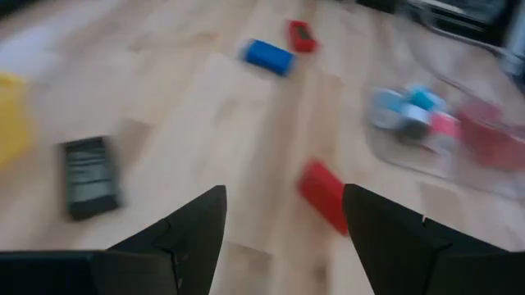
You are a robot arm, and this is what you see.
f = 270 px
Prompt: Approaching the black rectangle to sweep it over to the red block seen at column 323, row 195: come at it from the left or right, in camera terms?
Response: left

Prompt: Scanning this image right to left, as in Arabic, would you reach the black rectangle before or after the centre?
Response: after

Prompt: A scanner reads this picture one horizontal line at a time, beginning with the top line. Which of the red block seen at column 323, row 195 or the blue block seen at column 268, row 56 does it reach first?
Response: the blue block

Prompt: If a horizontal line sweeps up the photo from its bottom edge, which would it touch first, the black rectangle or the blue block seen at column 268, row 56?
Response: the black rectangle

